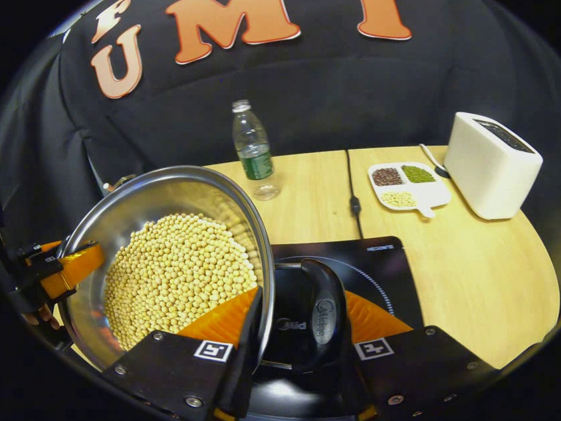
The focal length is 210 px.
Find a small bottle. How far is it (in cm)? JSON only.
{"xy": [249, 132], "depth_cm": 36.1}
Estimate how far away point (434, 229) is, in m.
0.297
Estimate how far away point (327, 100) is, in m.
0.538
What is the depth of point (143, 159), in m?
0.714
